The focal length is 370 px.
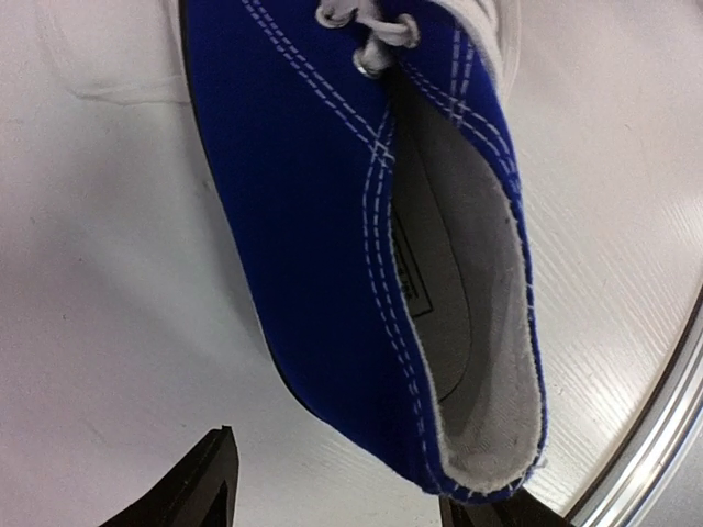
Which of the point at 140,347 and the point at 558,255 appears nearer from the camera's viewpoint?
the point at 140,347

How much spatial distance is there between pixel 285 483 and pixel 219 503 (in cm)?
6.9

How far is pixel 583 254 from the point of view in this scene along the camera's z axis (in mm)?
161

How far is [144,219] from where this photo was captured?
123 millimetres

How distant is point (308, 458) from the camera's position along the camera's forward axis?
140 mm

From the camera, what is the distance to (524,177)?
15.2 cm

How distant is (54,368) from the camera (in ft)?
0.387

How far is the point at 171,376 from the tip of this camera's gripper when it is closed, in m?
0.074

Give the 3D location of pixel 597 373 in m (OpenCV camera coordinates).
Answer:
(0.143, 0.066, 0.169)

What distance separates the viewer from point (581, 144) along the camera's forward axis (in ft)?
0.519

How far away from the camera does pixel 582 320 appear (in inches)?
6.45

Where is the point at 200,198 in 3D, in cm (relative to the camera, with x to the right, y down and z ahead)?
(-5.1, -2.1, 12.7)

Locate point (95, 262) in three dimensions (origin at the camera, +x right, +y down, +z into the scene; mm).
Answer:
(-93, 2, 120)

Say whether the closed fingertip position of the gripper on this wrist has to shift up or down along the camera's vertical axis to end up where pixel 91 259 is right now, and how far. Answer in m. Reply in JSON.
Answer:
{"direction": "up", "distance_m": 0.051}

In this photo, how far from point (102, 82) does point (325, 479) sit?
18.8 cm

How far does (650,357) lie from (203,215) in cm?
26.9

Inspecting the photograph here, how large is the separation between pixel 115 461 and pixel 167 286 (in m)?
0.085

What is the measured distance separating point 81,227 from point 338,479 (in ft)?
0.484

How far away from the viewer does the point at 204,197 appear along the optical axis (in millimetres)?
127

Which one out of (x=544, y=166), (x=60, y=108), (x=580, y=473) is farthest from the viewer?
(x=580, y=473)

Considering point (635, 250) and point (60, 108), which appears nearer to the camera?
point (60, 108)

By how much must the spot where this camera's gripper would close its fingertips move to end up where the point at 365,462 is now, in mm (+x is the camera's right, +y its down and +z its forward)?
(10, 38, 52)

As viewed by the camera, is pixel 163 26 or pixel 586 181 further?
pixel 586 181

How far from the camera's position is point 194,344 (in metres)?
0.129

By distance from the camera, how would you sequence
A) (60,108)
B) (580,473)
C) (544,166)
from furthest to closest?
(580,473) → (544,166) → (60,108)

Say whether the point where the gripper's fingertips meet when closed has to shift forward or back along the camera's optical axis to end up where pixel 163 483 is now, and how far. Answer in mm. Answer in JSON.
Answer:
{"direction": "back", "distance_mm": 31}
